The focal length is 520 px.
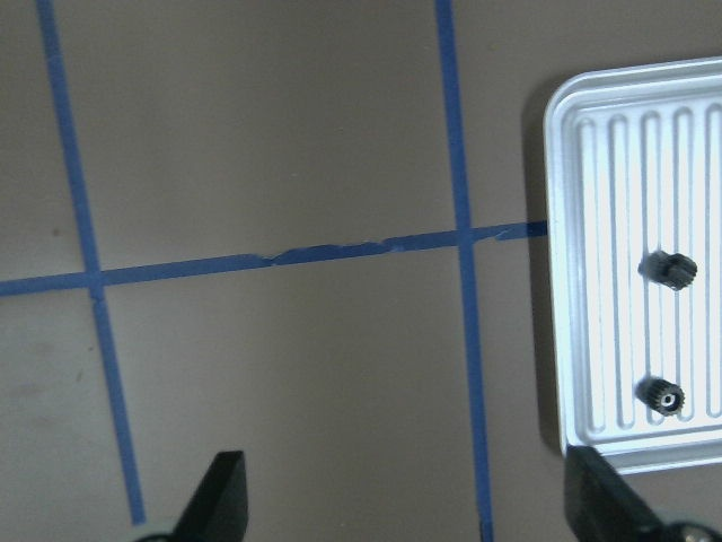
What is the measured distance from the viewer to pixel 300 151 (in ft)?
1.077

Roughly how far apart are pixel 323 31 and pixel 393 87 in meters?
0.054

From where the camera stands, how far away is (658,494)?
36.7cm

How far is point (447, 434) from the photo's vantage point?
35.9cm

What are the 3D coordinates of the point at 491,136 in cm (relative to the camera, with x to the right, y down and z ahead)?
(8.0, -8.4, 32.7)

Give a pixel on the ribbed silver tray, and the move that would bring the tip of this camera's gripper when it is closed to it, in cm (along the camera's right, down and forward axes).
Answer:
(598,226), offset (13.8, -8.6, 17.5)

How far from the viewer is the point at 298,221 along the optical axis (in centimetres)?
33.6

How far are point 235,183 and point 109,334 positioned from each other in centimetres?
13.2

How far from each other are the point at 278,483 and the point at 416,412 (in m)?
0.109

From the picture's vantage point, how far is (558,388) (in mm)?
348

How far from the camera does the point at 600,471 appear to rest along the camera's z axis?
0.127 meters

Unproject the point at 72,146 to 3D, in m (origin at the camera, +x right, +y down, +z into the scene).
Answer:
(-0.182, -0.078, 0.328)

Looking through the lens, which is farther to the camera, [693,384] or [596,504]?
[693,384]

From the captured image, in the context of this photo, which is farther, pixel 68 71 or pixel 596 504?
pixel 68 71

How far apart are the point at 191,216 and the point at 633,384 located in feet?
1.024

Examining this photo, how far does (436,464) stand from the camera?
0.363 meters

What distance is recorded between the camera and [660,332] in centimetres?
34.6

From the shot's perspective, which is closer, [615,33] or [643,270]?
[615,33]
